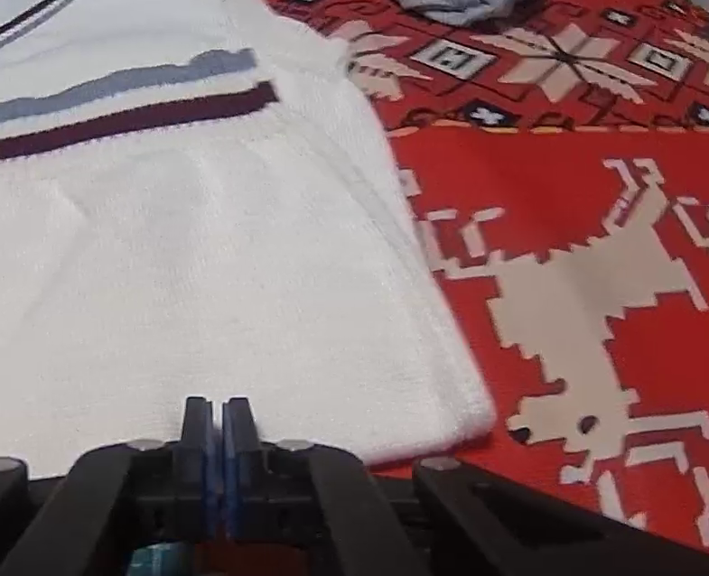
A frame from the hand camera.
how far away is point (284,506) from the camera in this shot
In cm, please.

About 9.4 cm.

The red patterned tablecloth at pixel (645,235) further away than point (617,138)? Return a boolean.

False

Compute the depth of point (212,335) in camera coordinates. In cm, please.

About 18.9 cm.

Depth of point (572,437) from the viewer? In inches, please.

About 7.2 in.

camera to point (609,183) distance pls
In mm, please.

About 260 mm.

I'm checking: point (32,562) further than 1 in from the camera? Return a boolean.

True

